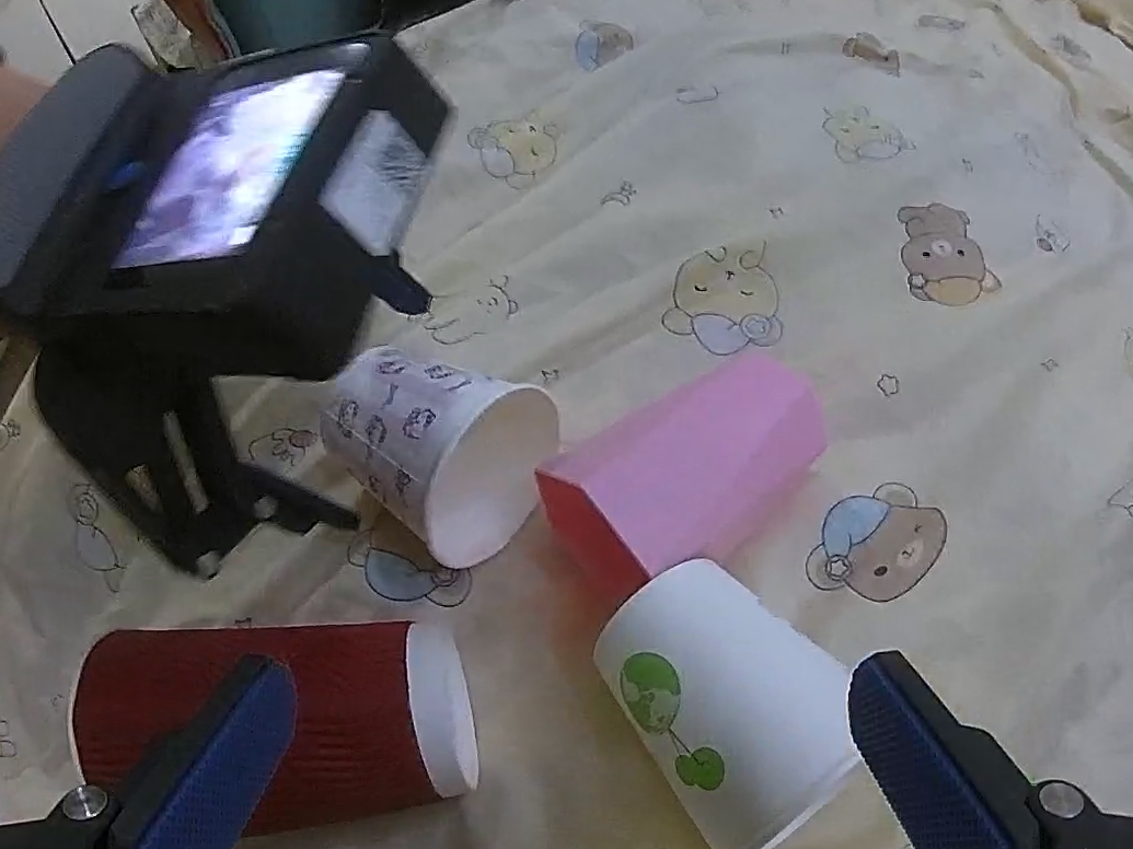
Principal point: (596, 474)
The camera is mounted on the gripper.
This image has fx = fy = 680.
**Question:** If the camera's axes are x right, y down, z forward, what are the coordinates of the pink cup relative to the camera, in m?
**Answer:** [0.032, 0.005, 0.211]

